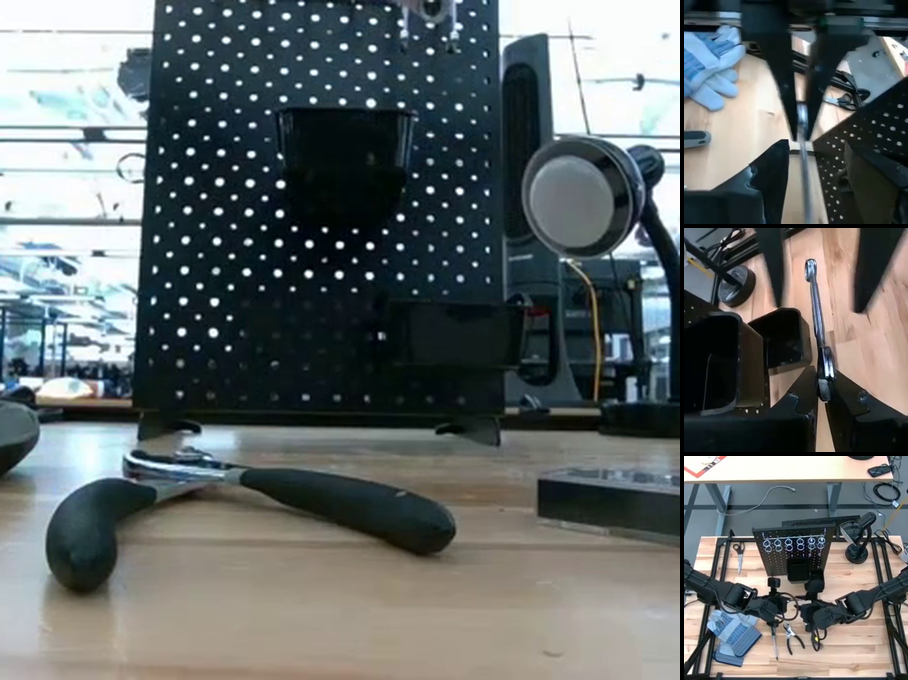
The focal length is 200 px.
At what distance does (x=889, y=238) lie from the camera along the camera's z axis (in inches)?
2.91

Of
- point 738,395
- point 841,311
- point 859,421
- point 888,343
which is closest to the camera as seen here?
point 859,421

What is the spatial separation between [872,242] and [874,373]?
0.955ft

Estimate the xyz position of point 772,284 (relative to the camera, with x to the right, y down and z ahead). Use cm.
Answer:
(-1.0, -2.2, 8.3)

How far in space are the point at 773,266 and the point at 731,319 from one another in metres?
0.141

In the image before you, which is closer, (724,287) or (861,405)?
(861,405)

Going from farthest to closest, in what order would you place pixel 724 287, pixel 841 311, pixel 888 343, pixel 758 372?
pixel 724 287
pixel 841 311
pixel 888 343
pixel 758 372

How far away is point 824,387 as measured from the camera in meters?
0.092

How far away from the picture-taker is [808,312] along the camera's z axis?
0.451 metres

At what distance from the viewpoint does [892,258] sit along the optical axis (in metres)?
0.077

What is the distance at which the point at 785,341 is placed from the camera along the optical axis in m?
0.383

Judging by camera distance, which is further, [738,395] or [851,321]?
[851,321]

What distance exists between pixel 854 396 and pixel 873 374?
287 millimetres

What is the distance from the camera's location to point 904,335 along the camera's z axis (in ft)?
1.076

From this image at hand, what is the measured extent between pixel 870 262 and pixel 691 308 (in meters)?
0.294

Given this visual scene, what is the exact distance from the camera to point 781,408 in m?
0.063

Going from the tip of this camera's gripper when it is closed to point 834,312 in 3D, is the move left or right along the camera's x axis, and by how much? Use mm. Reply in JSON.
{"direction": "right", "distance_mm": 66}

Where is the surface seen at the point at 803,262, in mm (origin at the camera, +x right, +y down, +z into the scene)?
(19, -200, 518)

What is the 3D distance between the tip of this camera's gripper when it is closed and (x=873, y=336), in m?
0.278

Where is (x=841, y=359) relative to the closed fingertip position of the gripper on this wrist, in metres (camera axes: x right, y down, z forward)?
(0.071, 0.016, 0.262)

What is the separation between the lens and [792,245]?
56.7 cm

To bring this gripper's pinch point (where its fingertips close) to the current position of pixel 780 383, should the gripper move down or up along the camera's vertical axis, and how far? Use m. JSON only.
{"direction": "down", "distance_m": 0.071}

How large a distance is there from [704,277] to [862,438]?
2.543 feet

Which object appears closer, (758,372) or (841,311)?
(758,372)

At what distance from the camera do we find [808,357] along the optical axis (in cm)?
31.8

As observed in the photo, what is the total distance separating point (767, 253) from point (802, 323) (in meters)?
0.255

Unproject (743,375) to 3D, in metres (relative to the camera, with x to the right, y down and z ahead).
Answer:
(-0.046, 0.031, 0.181)
